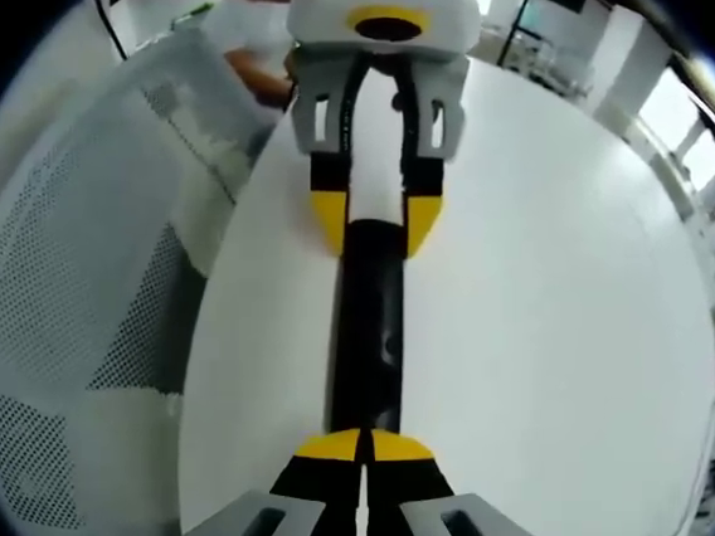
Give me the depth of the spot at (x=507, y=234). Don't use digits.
two hundred two millimetres
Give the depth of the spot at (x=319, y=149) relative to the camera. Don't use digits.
one hundred thirty-five millimetres
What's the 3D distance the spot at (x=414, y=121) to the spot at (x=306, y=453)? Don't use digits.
one hundred sixty millimetres
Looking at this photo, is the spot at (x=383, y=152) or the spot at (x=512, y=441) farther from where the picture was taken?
the spot at (x=383, y=152)
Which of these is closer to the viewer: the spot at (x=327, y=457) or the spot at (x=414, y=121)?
the spot at (x=327, y=457)
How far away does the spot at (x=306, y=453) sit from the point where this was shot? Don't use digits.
seventy-one millimetres
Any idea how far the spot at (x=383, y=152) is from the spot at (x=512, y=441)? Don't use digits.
two hundred sixty millimetres
